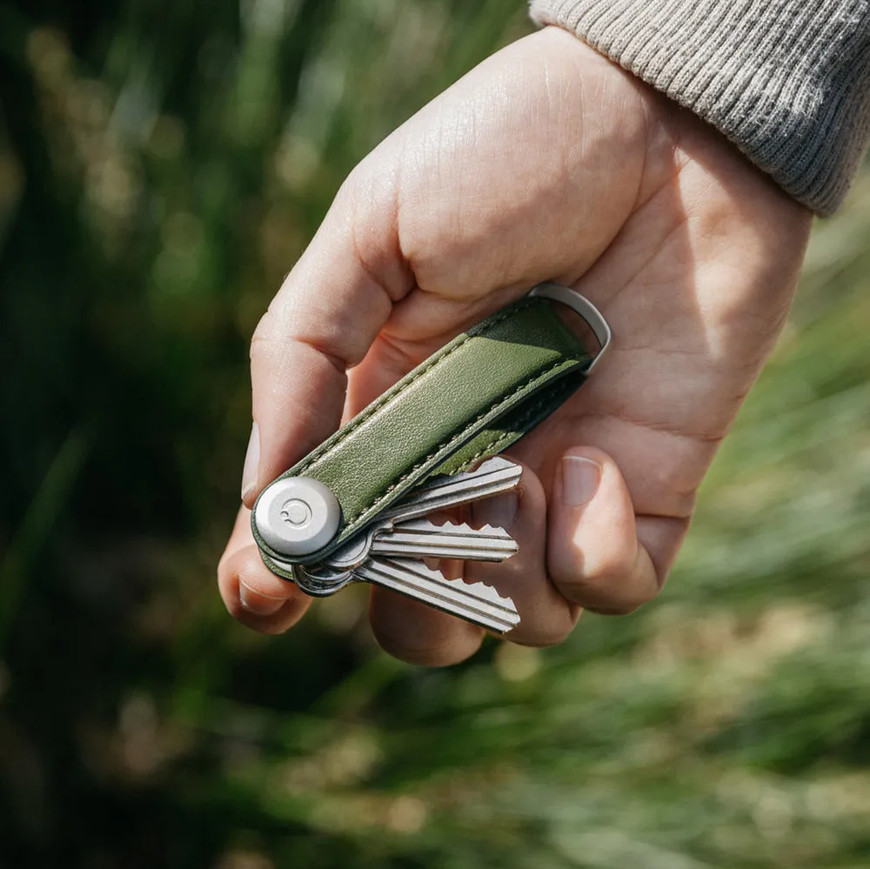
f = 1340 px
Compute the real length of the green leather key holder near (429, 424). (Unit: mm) 82 millimetres
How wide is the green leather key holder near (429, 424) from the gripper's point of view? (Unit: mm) 21 millimetres
